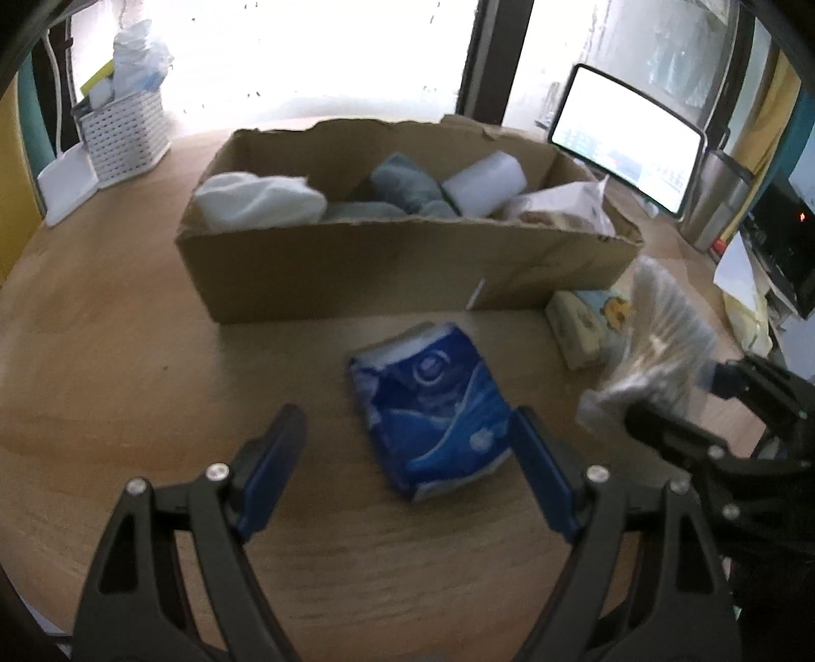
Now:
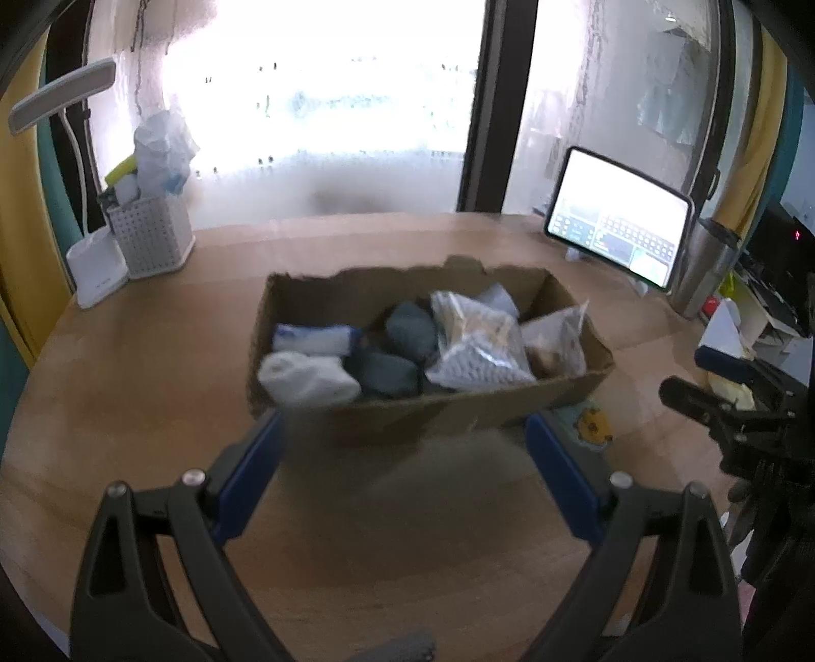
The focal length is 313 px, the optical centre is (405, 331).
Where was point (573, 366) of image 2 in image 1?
[599, 230]
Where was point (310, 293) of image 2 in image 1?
[282, 147]
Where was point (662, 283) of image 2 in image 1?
[673, 209]
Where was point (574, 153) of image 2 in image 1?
[580, 70]
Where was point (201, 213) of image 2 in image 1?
[180, 125]
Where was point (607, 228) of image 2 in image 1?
[615, 147]
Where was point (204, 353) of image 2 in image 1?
[160, 235]
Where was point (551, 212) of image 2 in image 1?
[556, 125]
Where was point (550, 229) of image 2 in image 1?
[555, 140]
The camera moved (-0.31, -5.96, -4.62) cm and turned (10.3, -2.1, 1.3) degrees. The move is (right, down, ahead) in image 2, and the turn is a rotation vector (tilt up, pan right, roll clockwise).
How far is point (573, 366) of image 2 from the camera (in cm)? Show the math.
Same point in image 1: (599, 230)
Lens distortion: too large to triangulate
Estimated depth ≈ 20.1 cm
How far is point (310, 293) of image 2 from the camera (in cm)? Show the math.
Same point in image 1: (282, 147)
Lens distortion: too large to triangulate
Estimated depth ≈ 24.6 cm
